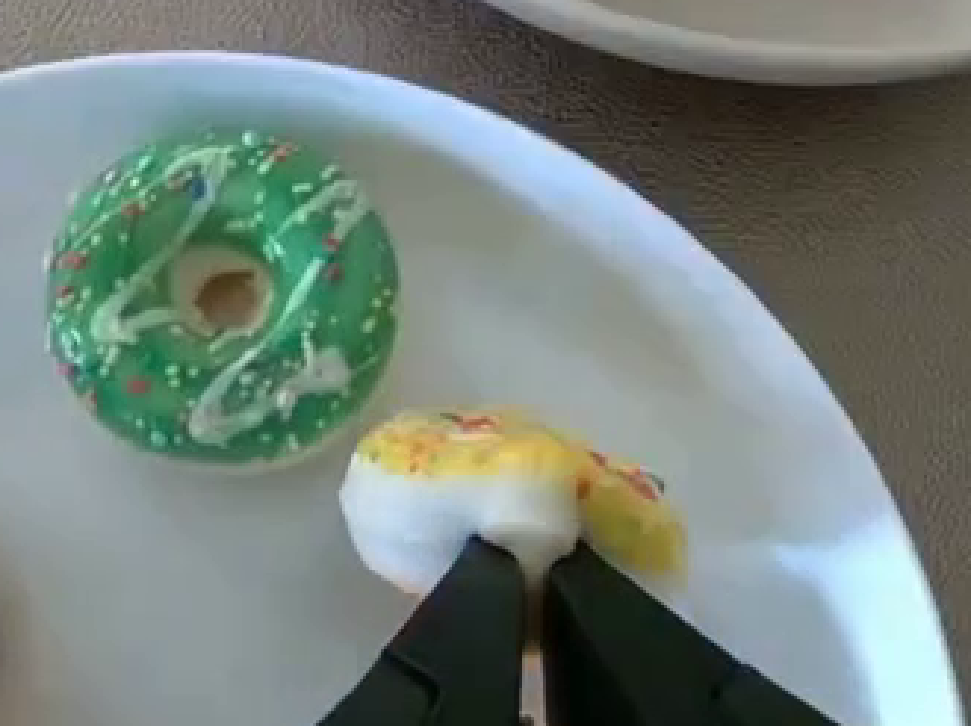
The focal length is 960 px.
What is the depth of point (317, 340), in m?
0.127
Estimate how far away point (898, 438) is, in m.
0.153
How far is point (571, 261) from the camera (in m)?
0.141
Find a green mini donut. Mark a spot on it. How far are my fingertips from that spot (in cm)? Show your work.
Where the fingertips would meet: at (547, 593), depth ~ 11.0 cm
Green mini donut: at (225, 270), depth ~ 13.1 cm
Ahead = object depth - fingertip depth = 13.1 - 11.0 = 2.1 cm
Right of the fingertips ~ -4.2 cm
Down from the fingertips ~ -4.0 cm
Total distance = sqrt(ahead**2 + right**2 + down**2) = sqrt(2.1**2 + (-4.2)**2 + (-4.0)**2) = 6.2 cm
